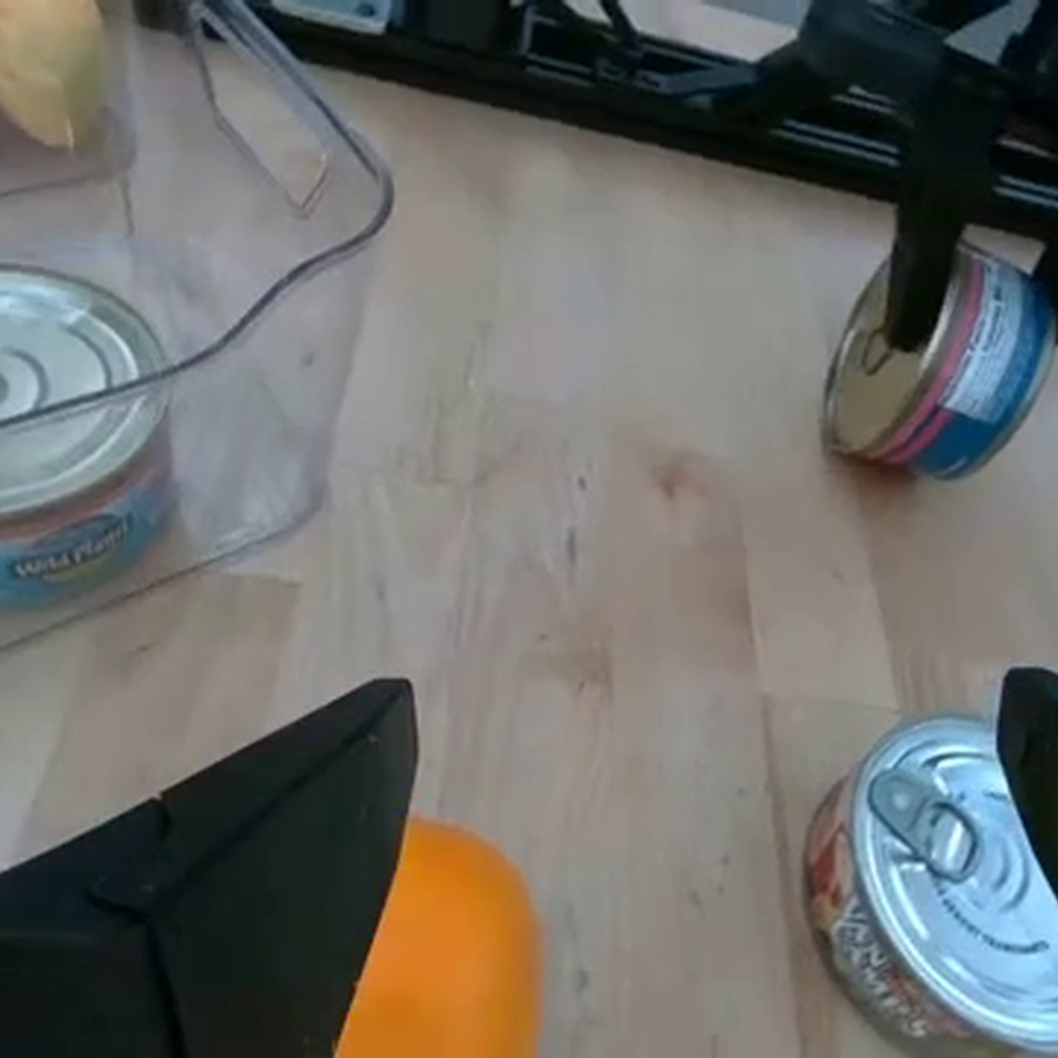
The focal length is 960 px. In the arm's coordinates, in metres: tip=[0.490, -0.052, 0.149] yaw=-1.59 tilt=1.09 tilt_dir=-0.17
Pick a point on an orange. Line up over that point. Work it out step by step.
Orange: at (454, 947)
Spot straight below the gripper: (539, 961)
Gap right in the picture ≈ -0.017 m
Gap up in the picture ≈ -0.003 m
Picture right, in the arm's axes = (cos(yaw), sin(yaw)) = (cos(-1.59), sin(-1.59)) = (-0.019, -1.000)
Picture up, in the arm's axes = (-sin(yaw), cos(yaw)) = (1.000, -0.019)
Move = gap right × picture right + gap up × picture up = -0.017 × (-0.019, -1.000) + (-0.003) × (1.000, -0.019) = (-0.003, 0.017) m
New position = tip + move = (0.490, -0.052) + (-0.003, 0.017) = (0.487, -0.035) m
Distance to move = √((-0.003)² + 0.017²) = 0.017 m
Lined up before the move (within 0.02 m)? 0.017 < 0.02, so yes
